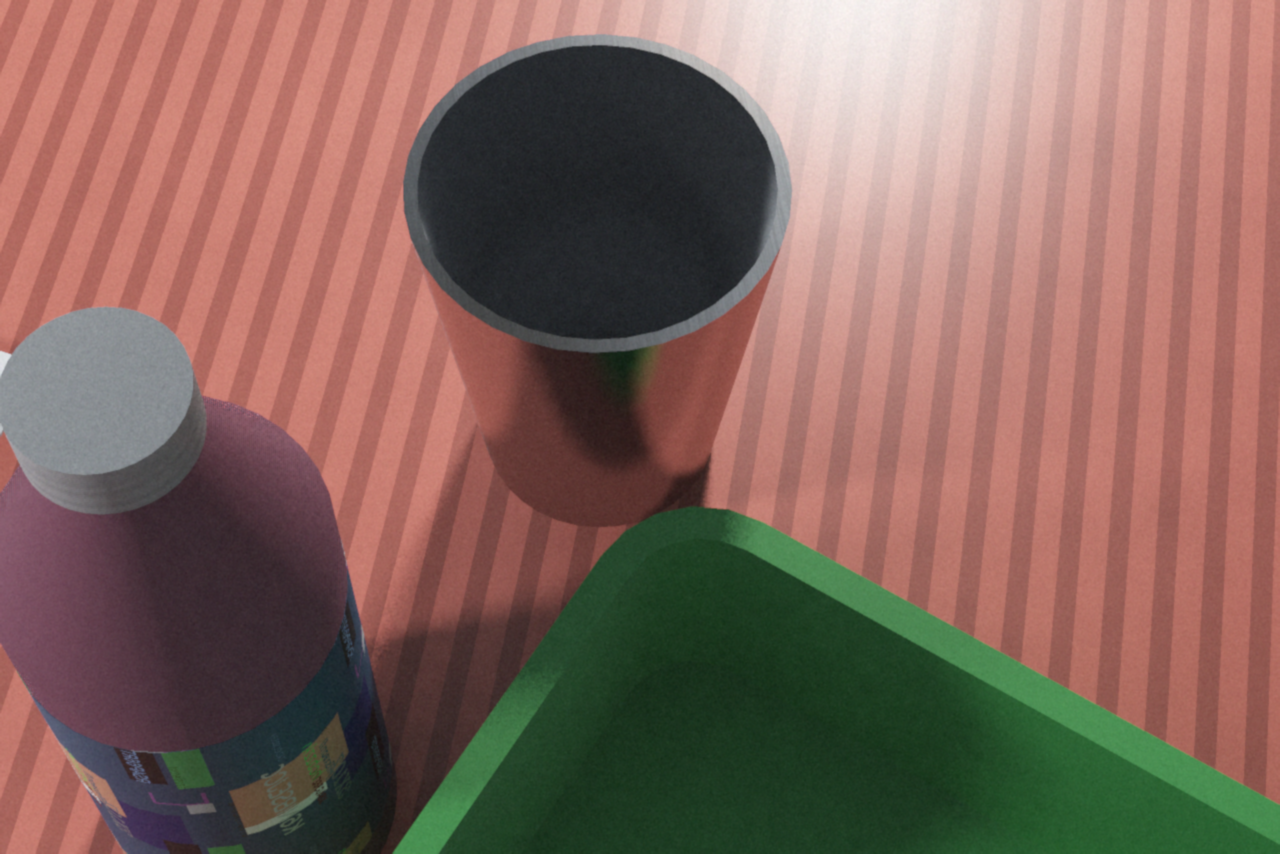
More than 20 cm between the camera and the surface at (614,378)? (Y/N)
=> Y
I need to know: is the surface at (592,18) nearer the camera than the cup at (596,247) is? (Y/N)
=> N
does the surface at (578,596) sit further than 20 cm away from the lens
(Y/N)
=> Y
Depth ordering question: the surface at (431,754) in front of the bottle at (183,603) relative to the camera? (Y/N)
=> N
Distance, the cup at (596,247) to the bottle at (183,603)? I need it in centimetres.
=> 19.3
